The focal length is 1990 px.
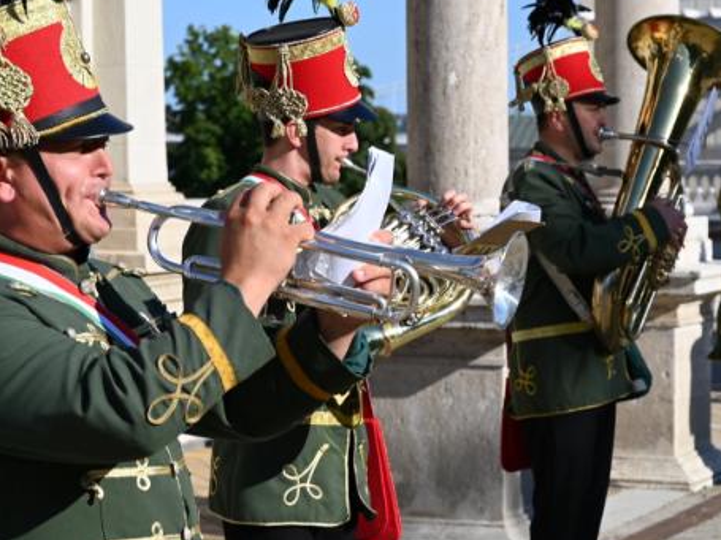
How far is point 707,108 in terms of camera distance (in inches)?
277

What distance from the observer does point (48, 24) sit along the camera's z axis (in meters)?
3.23

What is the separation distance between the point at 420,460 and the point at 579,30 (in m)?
1.91

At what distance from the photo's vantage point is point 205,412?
301 cm

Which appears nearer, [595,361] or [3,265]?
[3,265]

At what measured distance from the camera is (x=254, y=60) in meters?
4.90

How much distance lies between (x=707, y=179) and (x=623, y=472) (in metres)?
11.2

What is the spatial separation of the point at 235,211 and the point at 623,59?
21.0 feet

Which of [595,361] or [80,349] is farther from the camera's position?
[595,361]

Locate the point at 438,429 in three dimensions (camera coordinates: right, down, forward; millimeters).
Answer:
(301, 621, 7723)

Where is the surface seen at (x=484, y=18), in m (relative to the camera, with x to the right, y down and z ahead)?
(0.47, -0.96, 7.60)

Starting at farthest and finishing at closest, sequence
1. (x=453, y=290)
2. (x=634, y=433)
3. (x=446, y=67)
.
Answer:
(x=634, y=433) → (x=446, y=67) → (x=453, y=290)

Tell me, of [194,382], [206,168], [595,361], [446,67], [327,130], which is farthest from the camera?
[206,168]

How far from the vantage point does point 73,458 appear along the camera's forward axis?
2957 millimetres

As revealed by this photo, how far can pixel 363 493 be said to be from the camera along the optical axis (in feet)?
15.7

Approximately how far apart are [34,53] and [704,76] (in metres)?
3.87

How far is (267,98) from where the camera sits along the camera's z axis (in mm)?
4842

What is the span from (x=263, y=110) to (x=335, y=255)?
4.66ft

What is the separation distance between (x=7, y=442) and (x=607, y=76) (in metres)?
6.63

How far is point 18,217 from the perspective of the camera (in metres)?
3.18

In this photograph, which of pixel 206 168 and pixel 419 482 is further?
pixel 206 168

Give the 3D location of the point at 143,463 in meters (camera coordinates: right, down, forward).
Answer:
(-0.35, 0.32, 3.29)

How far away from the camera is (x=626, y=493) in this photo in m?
9.25
